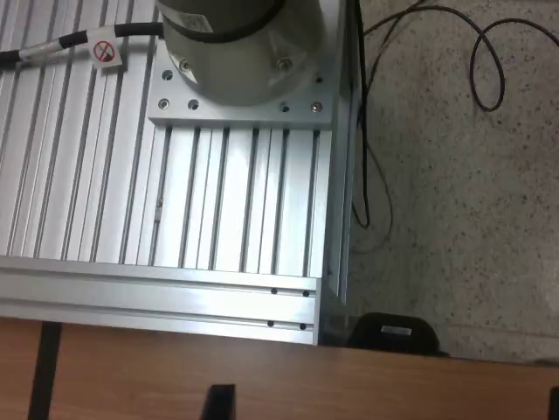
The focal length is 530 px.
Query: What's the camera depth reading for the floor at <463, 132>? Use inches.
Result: Roughly 50.5 inches.
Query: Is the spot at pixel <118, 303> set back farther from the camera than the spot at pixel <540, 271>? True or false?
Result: False.
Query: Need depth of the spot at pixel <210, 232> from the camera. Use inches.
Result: Roughly 20.2 inches.
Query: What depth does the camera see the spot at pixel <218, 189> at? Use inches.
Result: Roughly 20.6 inches.
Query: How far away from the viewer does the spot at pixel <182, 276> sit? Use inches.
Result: Roughly 19.6 inches.
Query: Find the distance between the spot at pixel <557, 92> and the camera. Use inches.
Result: Roughly 49.5 inches.
